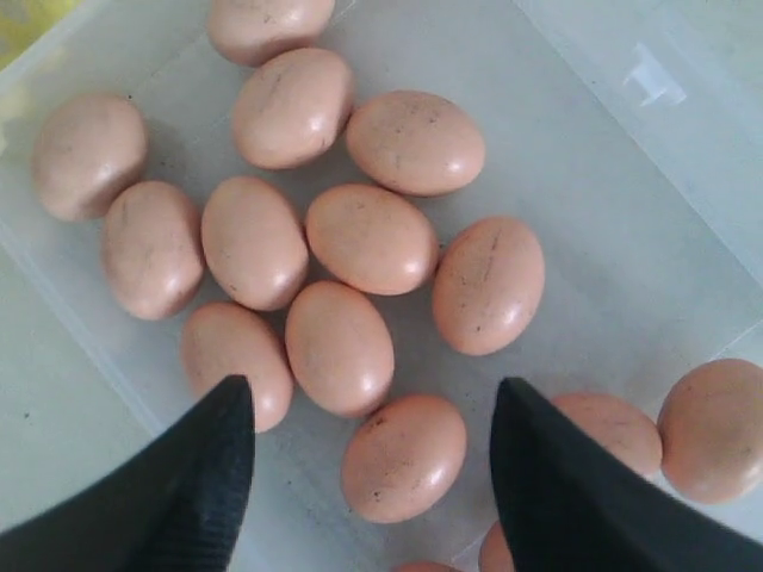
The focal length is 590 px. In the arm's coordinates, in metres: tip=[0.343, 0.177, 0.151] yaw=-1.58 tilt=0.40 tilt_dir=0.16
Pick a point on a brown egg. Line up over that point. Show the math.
Brown egg: pixel (91, 145)
Where the gripper would land: (393, 348)
Offset right in the picture ≈ -0.133 m
Offset up in the picture ≈ 0.085 m
Picture right, in the arm's axes = (cos(yaw), sin(yaw)) = (cos(-1.58), sin(-1.58)) = (-0.009, -1.000)
Picture up, in the arm's axes = (-sin(yaw), cos(yaw)) = (1.000, -0.009)
Move = offset right * picture right + offset up * picture up = -0.133 * (-0.009, -1.000) + 0.085 * (1.000, -0.009) = (0.086, 0.132) m
Goal = tip + move = (0.343, 0.177) + (0.086, 0.132) = (0.429, 0.309) m
Length of the move = sqrt(0.086^2 + 0.132^2) = 0.158 m
Lined up before moving (within 0.02 m)? 0.158 >= 0.02, so no
